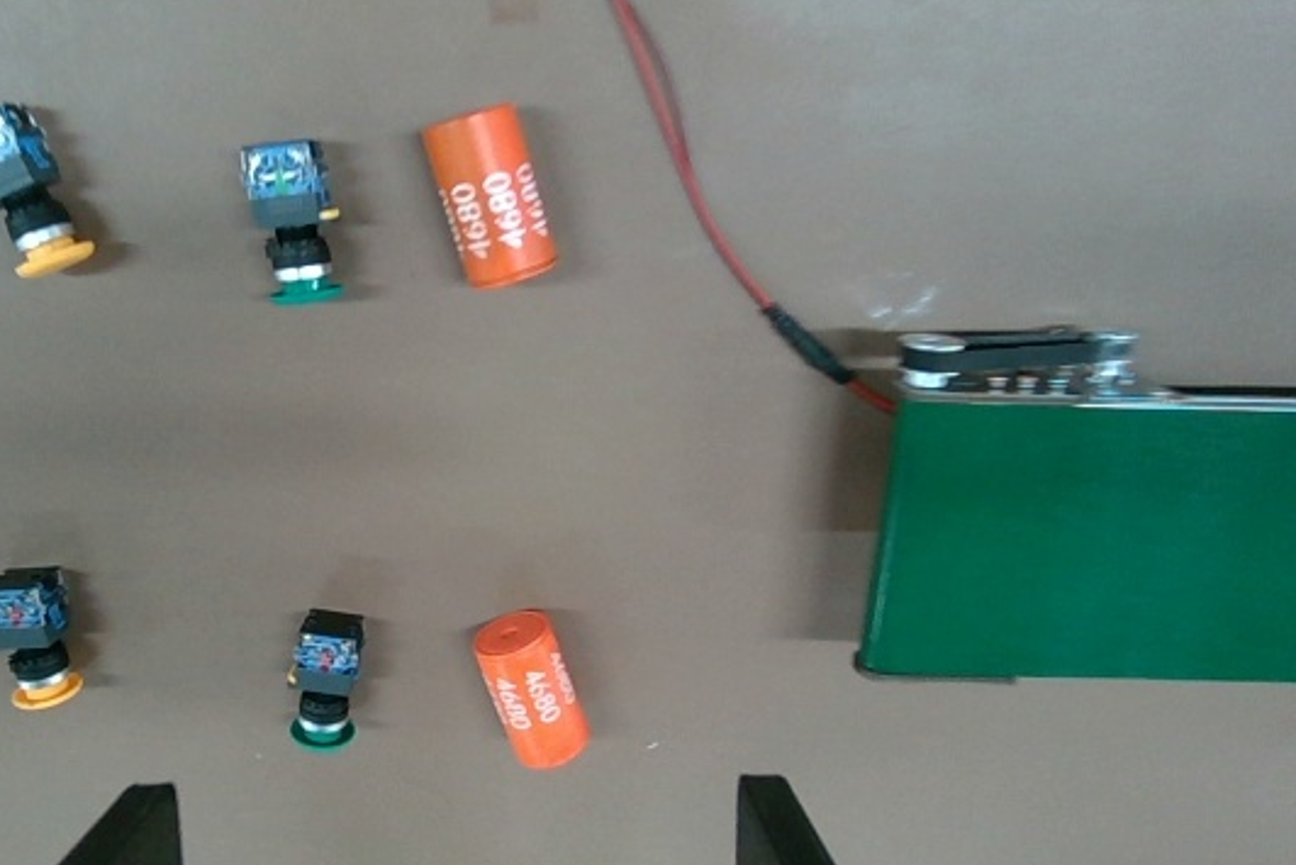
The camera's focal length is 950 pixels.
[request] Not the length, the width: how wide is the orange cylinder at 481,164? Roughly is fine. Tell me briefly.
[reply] About 4 centimetres, judging by the image.
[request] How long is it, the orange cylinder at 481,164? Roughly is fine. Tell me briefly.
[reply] Best guess, 8 centimetres.
